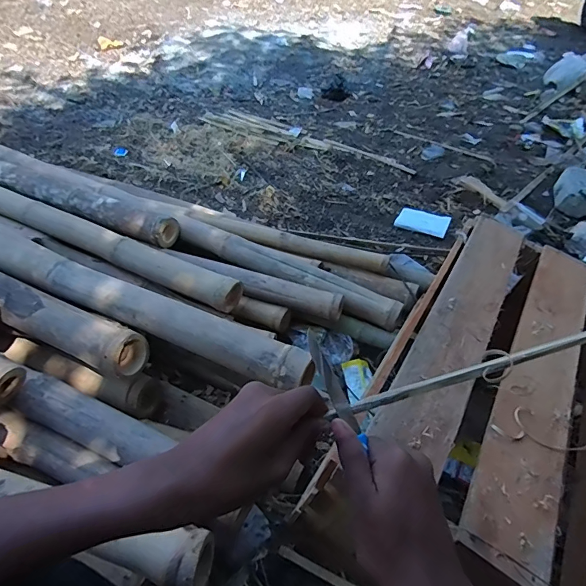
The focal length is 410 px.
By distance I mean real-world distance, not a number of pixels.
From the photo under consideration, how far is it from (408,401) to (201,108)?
88.27 inches

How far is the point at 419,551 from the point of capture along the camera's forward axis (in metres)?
0.271

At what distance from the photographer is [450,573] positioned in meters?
0.274

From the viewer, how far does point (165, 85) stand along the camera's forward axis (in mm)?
2521

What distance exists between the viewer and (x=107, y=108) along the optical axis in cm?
222.3

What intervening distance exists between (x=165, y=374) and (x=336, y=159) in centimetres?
124.3

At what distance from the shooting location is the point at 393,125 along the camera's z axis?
6.992 ft

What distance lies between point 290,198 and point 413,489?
139.5 centimetres

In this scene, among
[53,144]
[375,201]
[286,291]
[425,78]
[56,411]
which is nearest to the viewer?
[56,411]

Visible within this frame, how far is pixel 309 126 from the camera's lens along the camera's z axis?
2.111 m

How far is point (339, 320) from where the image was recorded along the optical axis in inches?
41.40

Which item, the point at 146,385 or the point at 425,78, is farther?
the point at 425,78

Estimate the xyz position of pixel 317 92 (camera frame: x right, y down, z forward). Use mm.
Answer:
(147, -1207, 2454)

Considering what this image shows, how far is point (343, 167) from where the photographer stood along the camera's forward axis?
1.764m

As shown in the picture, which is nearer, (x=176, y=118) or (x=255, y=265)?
(x=255, y=265)

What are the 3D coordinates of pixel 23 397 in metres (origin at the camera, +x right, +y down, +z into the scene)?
(-0.445, 0.172, 0.671)

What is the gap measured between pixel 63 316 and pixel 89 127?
1.650 meters

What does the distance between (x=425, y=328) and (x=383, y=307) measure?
446 mm

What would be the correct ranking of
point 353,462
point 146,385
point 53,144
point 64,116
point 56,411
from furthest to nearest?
point 64,116 > point 53,144 > point 146,385 > point 56,411 > point 353,462

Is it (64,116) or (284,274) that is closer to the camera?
(284,274)

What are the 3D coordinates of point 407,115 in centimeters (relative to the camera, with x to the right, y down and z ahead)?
(62.0, -96.3, 221.2)

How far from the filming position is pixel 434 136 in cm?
200.3

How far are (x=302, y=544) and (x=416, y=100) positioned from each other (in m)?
2.368
